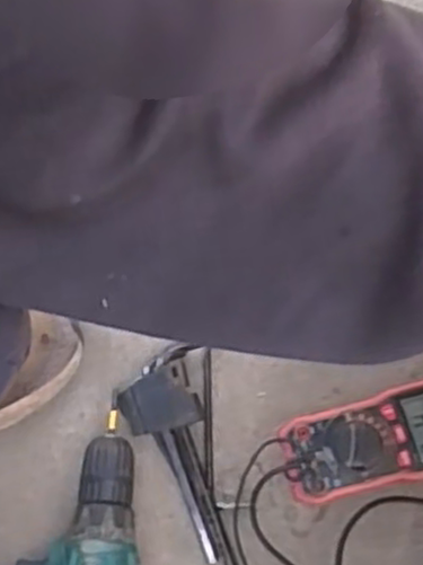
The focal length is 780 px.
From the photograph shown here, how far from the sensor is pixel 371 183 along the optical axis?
224mm

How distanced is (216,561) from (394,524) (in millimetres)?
135

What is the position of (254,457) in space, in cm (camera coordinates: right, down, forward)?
(3.2, 13.1, 60.8)

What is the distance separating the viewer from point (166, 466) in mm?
619

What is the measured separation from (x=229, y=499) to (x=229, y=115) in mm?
445

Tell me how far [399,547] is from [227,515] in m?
0.13

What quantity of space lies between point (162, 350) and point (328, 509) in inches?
6.89

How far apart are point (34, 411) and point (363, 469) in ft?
0.86

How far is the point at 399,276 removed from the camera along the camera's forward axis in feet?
0.74

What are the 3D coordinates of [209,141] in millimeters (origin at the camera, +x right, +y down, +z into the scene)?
(-1, -42, 228)

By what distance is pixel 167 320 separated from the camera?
0.813 ft

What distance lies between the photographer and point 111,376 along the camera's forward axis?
2.132 feet

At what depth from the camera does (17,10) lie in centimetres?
18.4

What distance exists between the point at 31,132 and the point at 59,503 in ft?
1.54

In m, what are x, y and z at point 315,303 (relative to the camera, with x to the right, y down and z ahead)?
(0.032, 0.006, 0.242)

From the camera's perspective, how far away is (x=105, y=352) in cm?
65.3

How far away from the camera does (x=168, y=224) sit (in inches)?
9.45

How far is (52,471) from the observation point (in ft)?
2.04
